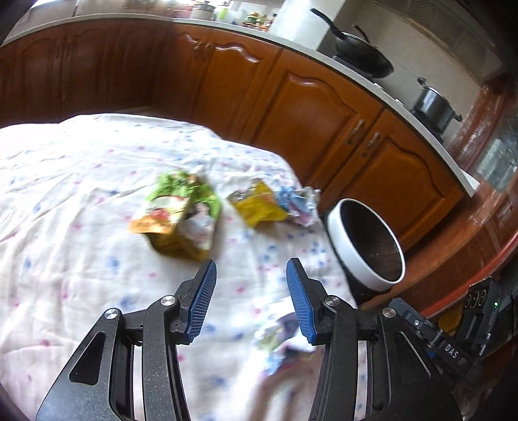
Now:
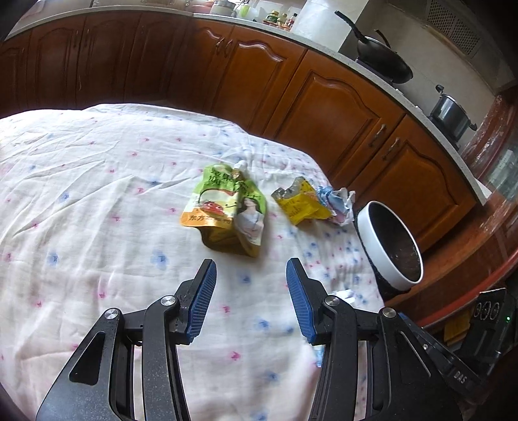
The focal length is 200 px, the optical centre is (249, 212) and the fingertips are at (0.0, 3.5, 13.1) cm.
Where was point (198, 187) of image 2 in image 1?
[152, 194]
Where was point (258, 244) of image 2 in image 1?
[207, 249]
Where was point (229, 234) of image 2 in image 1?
[174, 240]
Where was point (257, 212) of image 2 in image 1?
[207, 216]
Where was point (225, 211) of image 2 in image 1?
[171, 217]
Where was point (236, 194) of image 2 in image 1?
[186, 200]
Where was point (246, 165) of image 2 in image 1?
[204, 170]
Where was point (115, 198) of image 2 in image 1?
[78, 208]
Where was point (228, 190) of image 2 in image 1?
[179, 196]
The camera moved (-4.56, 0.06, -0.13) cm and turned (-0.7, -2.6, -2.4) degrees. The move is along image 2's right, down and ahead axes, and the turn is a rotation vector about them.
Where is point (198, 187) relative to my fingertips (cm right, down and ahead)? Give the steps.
In image 1: (152, 194)
Lens distortion: too large to triangulate
Depth ≈ 21.8 cm
Right of the camera = (x - centre x) · depth / focal length = (198 - 249) · 21.8 / 200 = -5.6 cm
Down from the camera = (y - centre y) · depth / focal length = (187 - 212) · 21.8 / 200 = -2.7 cm
From the fingertips = (right, down, depth) - fingertips = (-5.6, -2.7, 21.8) - (0.0, 3.5, 13.1) = (-5.6, -6.2, 8.7) cm
Between the fingers? no
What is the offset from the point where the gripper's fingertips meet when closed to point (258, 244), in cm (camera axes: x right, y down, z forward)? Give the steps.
In image 1: (207, 249)
Lens distortion: small
Corrected for the turn = (207, 249) rotated by (0.7, 2.6, 2.4) degrees = (215, 245)
Parallax in x = 215 - 258 = -43 px
Pixels from centre = 215 - 249 = -34 px
Depth = (focal length · move right - pixels from centre · move ahead) / parallax = (200 · (-4.56) - (-34) · (-0.13)) / (-43) = (-912 - 4.42) / (-43) = -916.42 / (-43) = 21.3 cm
Right of the camera = (x - centre x) · depth / focal length = (258 - 249) · 21.3 / 200 = 1.0 cm
Down from the camera = (y - centre y) · depth / focal length = (244 - 212) · 21.3 / 200 = 3.4 cm
From the fingertips = (right, down, depth) - fingertips = (1.0, 3.4, 21.3) - (0.0, 3.5, 13.1) = (1.0, -0.1, 8.2) cm
Between the fingers? no
